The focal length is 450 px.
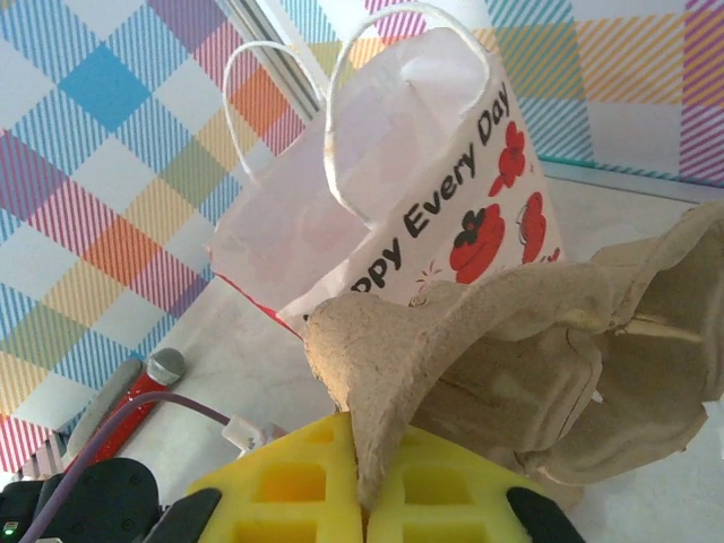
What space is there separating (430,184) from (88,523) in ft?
0.931

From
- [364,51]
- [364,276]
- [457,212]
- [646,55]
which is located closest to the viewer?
[364,276]

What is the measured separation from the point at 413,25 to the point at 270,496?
22.66 inches

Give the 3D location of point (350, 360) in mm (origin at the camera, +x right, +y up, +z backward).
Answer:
(-1, -17, -86)

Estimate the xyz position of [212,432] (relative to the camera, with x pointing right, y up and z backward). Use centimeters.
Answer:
(-18.5, -20.5, -56.7)

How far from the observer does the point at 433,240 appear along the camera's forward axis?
24.9cm

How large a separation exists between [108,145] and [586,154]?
0.658 meters

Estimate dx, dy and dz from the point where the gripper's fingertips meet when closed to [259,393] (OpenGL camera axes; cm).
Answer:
(-12.5, -11.8, -47.4)

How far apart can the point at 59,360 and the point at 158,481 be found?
0.980 feet

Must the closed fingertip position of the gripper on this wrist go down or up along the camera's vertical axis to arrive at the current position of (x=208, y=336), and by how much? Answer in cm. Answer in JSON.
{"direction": "down", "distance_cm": 6.3}

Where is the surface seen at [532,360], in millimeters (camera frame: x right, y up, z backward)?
(49, -24, -124)

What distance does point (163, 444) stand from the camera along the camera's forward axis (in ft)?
1.968

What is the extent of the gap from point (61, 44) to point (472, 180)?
0.618 metres

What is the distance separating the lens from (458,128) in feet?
0.774

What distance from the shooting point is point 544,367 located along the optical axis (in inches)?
4.89

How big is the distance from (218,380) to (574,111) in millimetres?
555

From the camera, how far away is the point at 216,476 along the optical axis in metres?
0.067

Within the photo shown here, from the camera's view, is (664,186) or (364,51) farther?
(364,51)

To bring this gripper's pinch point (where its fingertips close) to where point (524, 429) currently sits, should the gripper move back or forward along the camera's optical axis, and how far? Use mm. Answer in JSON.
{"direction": "forward", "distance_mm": 31}

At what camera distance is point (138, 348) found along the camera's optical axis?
79.5 centimetres

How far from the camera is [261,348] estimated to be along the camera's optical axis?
0.609 m

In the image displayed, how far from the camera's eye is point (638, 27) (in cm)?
37.0

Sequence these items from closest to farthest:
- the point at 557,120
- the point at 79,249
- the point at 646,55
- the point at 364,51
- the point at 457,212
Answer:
the point at 457,212, the point at 646,55, the point at 557,120, the point at 364,51, the point at 79,249

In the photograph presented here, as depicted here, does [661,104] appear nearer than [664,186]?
Yes

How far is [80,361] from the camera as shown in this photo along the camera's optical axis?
0.735 metres

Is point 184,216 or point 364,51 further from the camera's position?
point 184,216

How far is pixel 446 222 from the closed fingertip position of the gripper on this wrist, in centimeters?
17.7
